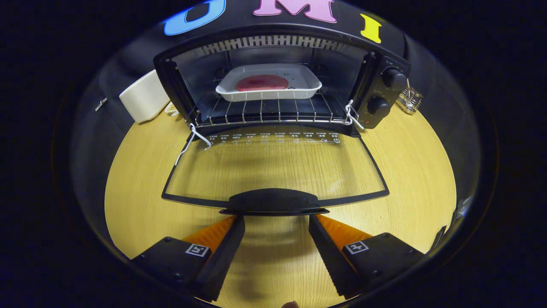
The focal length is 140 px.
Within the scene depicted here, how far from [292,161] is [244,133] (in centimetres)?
9.7

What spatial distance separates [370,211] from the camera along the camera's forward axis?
0.166 meters

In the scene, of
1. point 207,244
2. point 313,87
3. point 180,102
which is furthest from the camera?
point 313,87

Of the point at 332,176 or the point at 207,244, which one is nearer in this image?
the point at 207,244

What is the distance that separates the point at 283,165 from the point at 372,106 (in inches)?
6.55

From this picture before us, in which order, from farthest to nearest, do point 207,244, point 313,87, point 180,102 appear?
1. point 313,87
2. point 180,102
3. point 207,244

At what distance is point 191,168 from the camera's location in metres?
0.194

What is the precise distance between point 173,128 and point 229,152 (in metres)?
0.167

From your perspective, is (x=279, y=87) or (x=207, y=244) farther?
(x=279, y=87)

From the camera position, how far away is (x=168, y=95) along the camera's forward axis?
0.125 m

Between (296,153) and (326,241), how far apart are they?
0.496 ft

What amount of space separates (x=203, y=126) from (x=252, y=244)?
0.205 metres

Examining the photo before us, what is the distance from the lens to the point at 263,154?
21.0cm

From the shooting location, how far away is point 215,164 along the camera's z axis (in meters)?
0.200

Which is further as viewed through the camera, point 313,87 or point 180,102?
point 313,87

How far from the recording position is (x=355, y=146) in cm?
22.7

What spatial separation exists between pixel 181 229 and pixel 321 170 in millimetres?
238

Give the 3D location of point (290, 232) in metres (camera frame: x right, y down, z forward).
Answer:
(0.017, 0.107, 0.158)

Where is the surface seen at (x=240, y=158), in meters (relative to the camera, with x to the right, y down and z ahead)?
(-0.056, -0.003, 0.207)

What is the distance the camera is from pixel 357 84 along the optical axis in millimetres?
134

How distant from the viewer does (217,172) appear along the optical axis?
0.193 m

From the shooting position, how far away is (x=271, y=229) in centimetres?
16.1

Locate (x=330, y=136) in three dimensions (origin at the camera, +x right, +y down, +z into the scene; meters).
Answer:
(0.094, -0.047, 0.233)
